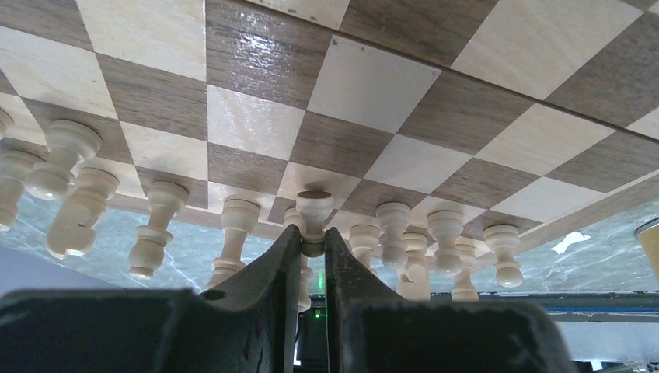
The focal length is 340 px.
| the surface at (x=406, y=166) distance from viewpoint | 12.7cm |
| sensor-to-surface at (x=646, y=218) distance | 19.4cm |
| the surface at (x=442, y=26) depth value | 7.8cm |
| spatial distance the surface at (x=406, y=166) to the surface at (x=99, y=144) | 11.7cm |
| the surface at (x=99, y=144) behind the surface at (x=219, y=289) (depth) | 5.1cm |
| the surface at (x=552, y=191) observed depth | 13.4cm |
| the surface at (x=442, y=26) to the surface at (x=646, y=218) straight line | 20.5cm |
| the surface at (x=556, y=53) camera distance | 8.2cm |
